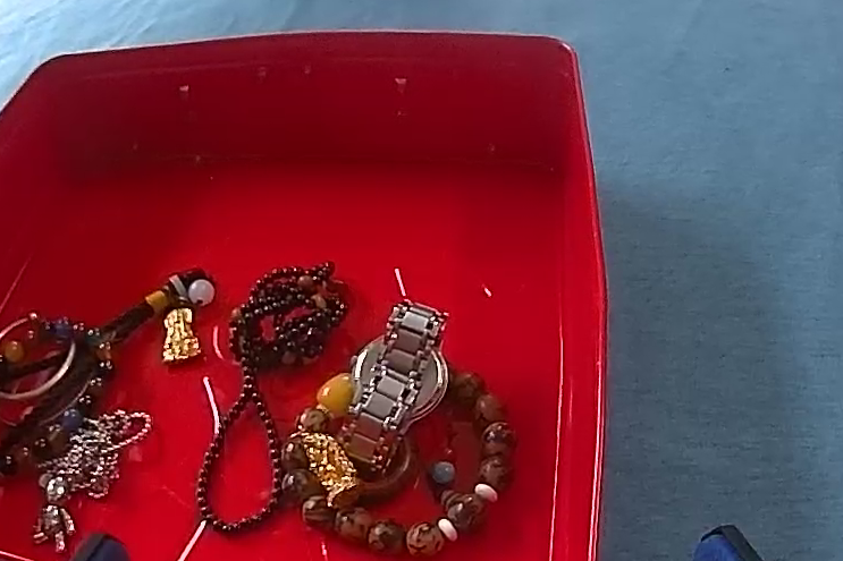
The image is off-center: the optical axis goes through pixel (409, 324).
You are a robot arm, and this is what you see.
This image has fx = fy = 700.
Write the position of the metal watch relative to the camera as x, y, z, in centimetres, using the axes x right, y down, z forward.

[-0.3, 1.2, 22.0]

